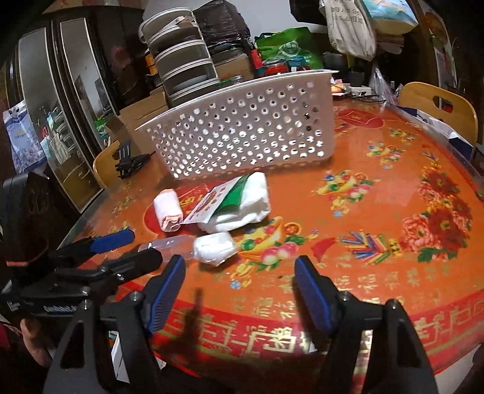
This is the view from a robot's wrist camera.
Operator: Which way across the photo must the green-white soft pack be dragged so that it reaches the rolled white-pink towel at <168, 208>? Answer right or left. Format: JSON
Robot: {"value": "left"}
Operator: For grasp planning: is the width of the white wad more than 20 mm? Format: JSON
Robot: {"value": true}
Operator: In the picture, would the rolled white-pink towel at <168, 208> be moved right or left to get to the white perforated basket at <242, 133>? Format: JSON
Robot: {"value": "right"}
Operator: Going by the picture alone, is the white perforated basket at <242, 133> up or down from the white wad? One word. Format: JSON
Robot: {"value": "up"}
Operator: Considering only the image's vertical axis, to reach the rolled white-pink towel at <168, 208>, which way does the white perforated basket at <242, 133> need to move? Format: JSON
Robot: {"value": "down"}
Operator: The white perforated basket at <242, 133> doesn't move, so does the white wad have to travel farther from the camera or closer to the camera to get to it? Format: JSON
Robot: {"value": "farther"}
